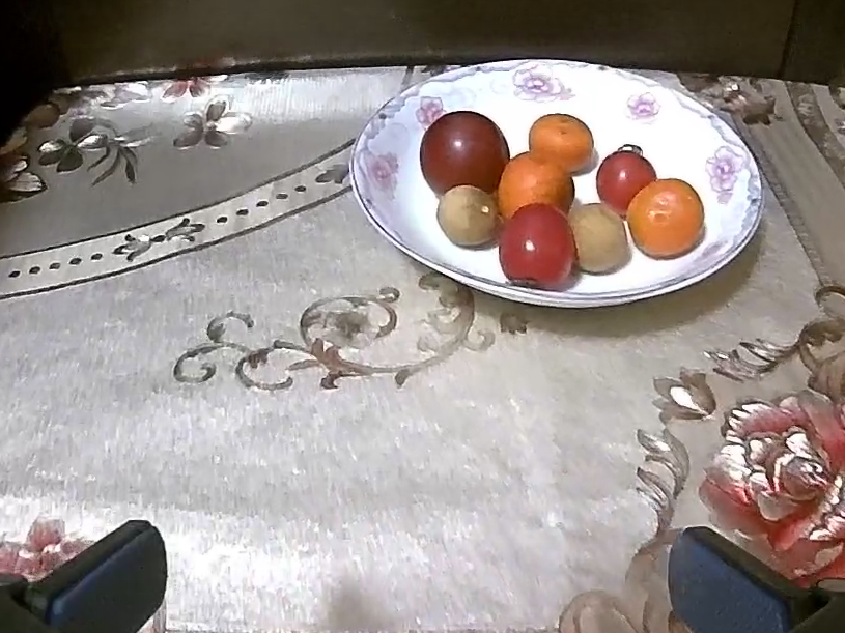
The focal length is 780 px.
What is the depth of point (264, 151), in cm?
39.1
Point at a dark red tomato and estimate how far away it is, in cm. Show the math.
Location: (463, 149)
Edge pixels: (420, 154), (508, 150)
Apparent size = sqrt((508 - 420)^2 + (154 - 150)^2) = 88 px
Physical size: about 3.9 cm
Depth = focal length * physical size / apparent size = 780 * 3.9 / 88 = 34.6 cm
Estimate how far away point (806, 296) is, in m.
0.311
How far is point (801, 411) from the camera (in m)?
0.268
